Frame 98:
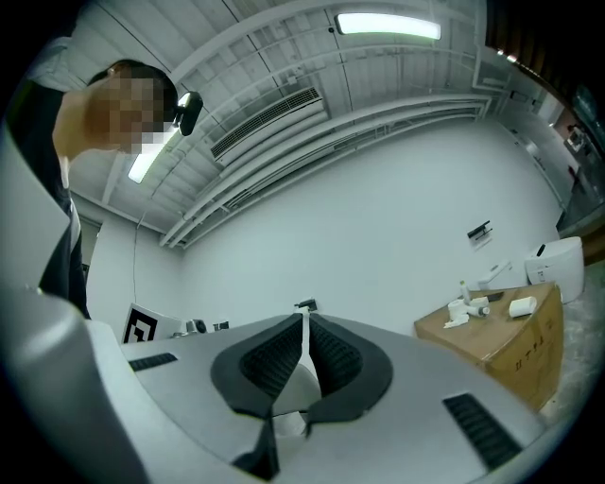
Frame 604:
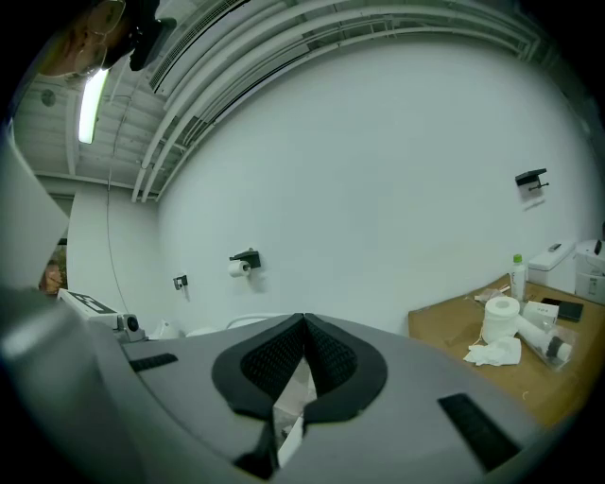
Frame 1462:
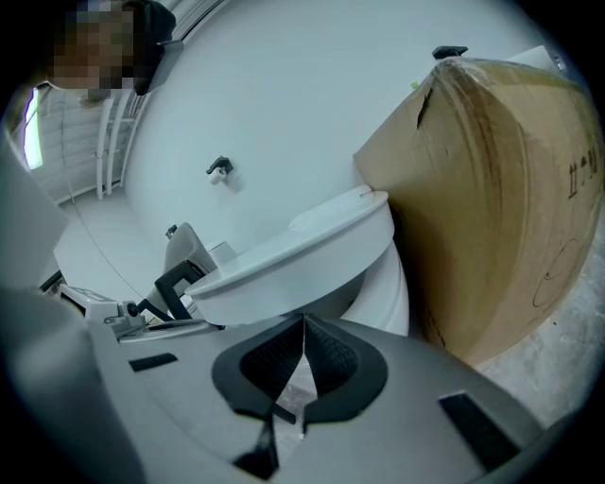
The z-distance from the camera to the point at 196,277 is 0.3 m.
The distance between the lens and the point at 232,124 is 0.7 m.
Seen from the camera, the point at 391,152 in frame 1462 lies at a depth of 0.2 m.
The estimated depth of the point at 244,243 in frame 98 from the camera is 1.7 m.
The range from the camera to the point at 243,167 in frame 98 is 1.4 m.
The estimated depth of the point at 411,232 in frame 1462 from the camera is 0.3 m.
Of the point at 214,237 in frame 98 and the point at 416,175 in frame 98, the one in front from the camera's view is the point at 416,175 in frame 98.
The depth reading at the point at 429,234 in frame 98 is 1.0 m.
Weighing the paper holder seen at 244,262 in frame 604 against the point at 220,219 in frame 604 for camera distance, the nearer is the paper holder seen at 244,262 in frame 604.
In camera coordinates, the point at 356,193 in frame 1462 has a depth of 0.6 m.
